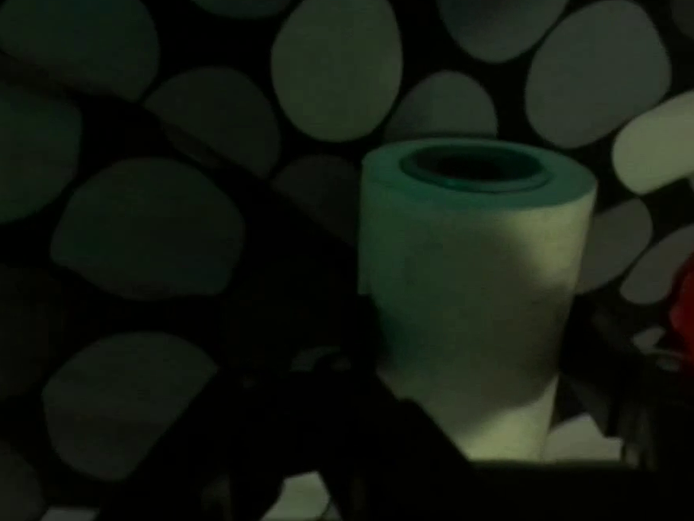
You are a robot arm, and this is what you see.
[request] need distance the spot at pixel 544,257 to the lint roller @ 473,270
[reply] 0.017 m
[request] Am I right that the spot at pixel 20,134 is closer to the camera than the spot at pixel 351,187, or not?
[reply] yes
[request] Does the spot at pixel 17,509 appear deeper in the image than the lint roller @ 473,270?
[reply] yes
